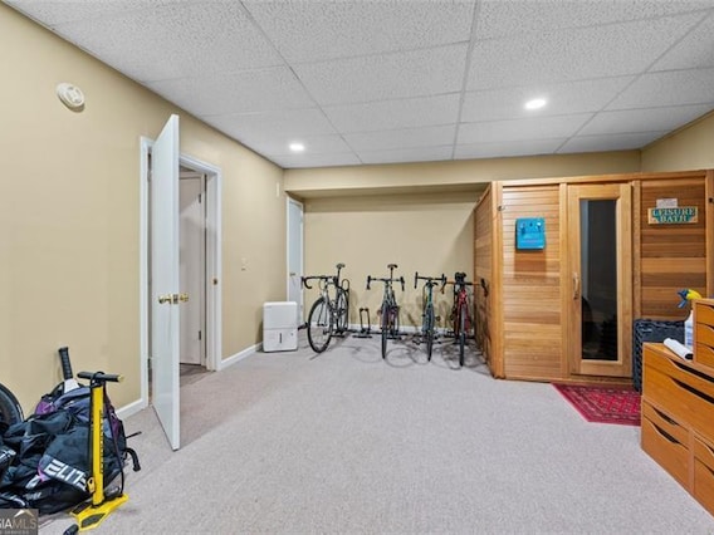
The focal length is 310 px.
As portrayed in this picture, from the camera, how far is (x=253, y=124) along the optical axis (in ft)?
10.4

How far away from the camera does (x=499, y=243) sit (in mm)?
3017

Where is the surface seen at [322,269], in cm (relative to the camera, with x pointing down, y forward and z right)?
(3, 536, -59)

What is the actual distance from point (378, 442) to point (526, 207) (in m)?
2.45

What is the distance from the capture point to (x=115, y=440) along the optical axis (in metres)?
1.63

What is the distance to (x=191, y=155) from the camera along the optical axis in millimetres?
2961

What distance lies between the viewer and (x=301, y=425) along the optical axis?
7.25 feet

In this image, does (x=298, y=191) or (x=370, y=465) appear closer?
(x=370, y=465)

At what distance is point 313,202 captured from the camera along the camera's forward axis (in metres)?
5.36

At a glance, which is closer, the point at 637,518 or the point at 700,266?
the point at 637,518

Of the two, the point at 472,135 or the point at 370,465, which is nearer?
the point at 370,465

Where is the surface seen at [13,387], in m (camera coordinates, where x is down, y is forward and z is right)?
(0.66, 1.74, -1.89)

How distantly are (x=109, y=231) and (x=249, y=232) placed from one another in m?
1.72

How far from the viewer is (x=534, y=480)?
1.63m

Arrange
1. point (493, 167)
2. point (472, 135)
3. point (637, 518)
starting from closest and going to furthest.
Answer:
1. point (637, 518)
2. point (472, 135)
3. point (493, 167)

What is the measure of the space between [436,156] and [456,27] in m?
2.39

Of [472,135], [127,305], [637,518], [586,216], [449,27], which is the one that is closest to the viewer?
[637,518]

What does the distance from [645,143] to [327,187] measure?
398cm

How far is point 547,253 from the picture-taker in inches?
115

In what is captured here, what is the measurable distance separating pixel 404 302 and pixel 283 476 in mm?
3600

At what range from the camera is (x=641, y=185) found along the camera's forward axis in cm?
274

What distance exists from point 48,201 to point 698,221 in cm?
484

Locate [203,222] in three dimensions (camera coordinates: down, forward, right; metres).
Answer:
(-0.48, 3.41, -1.67)
